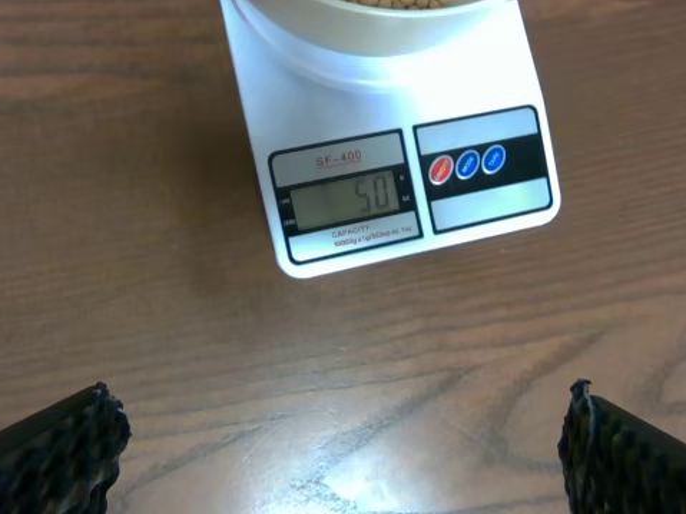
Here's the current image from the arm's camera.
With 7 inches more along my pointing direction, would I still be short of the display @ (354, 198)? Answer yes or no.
no
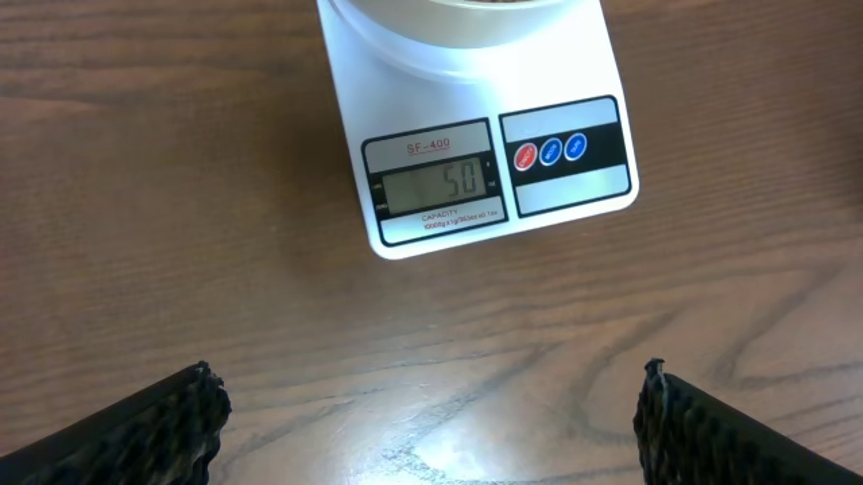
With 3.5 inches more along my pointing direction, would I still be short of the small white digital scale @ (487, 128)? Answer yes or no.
yes
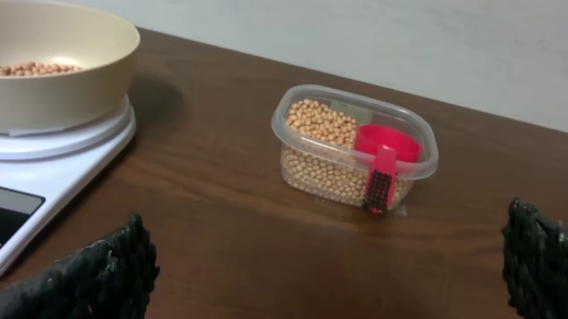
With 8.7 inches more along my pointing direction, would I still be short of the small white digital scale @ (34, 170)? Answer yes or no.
no
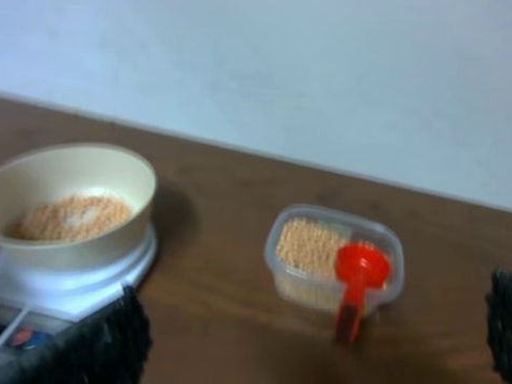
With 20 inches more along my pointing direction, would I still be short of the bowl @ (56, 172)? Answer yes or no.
no
